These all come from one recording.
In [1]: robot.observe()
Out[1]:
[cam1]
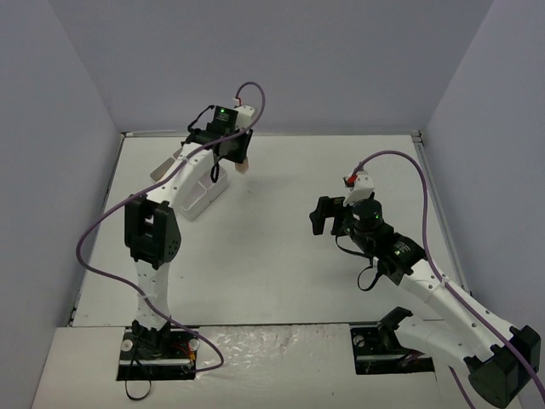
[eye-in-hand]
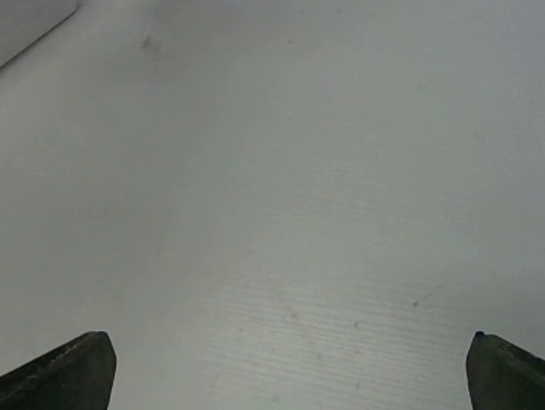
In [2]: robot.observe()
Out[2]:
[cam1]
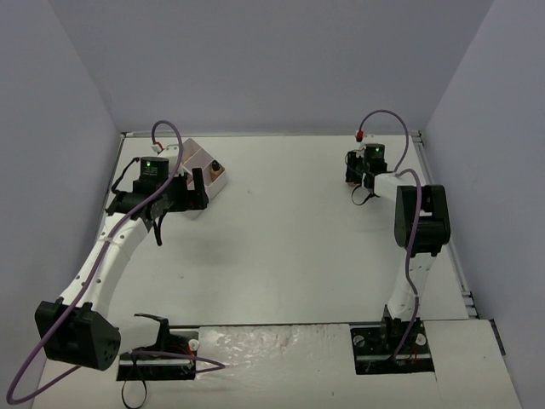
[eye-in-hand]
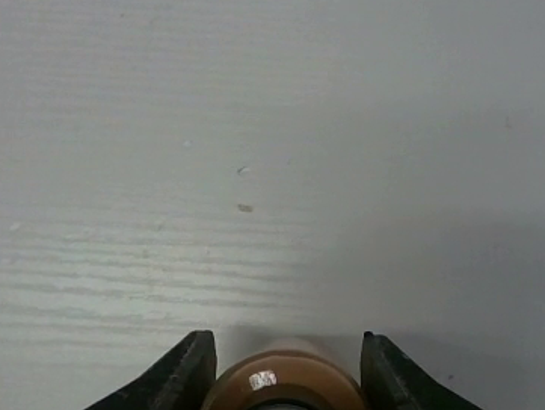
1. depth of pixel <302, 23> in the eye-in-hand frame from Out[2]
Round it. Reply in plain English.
Looking through the camera, pixel <302, 23> in the eye-in-hand frame from Out[2] is about 18 centimetres away.
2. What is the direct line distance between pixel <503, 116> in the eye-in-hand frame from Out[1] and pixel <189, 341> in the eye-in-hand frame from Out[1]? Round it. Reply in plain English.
The distance of pixel <503, 116> in the eye-in-hand frame from Out[1] from pixel <189, 341> in the eye-in-hand frame from Out[1] is about 24 centimetres.
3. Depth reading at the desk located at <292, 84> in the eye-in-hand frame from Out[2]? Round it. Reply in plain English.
The desk located at <292, 84> in the eye-in-hand frame from Out[2] is at a depth of 18 centimetres.
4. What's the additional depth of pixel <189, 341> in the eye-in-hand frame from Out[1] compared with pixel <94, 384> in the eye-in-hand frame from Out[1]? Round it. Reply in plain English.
The additional distance from the camera to pixel <189, 341> in the eye-in-hand frame from Out[1], beyond pixel <94, 384> in the eye-in-hand frame from Out[1], is 23 centimetres.
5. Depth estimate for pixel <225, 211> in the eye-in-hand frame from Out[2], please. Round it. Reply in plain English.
The range from the camera to pixel <225, 211> in the eye-in-hand frame from Out[2] is 17 centimetres.
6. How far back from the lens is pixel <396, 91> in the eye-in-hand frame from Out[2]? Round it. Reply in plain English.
The photo places pixel <396, 91> in the eye-in-hand frame from Out[2] at a depth of 17 centimetres.
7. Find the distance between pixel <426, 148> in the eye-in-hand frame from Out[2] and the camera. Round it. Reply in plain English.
The depth at pixel <426, 148> in the eye-in-hand frame from Out[2] is 17 centimetres.
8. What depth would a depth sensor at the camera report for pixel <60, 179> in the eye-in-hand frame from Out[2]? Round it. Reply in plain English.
The range from the camera to pixel <60, 179> in the eye-in-hand frame from Out[2] is 18 centimetres.
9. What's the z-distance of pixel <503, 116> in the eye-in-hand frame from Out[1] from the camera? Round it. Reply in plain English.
In camera coordinates, pixel <503, 116> in the eye-in-hand frame from Out[1] has a depth of 36 centimetres.
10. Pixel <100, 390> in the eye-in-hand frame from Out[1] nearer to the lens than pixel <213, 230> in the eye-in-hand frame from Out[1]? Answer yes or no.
yes
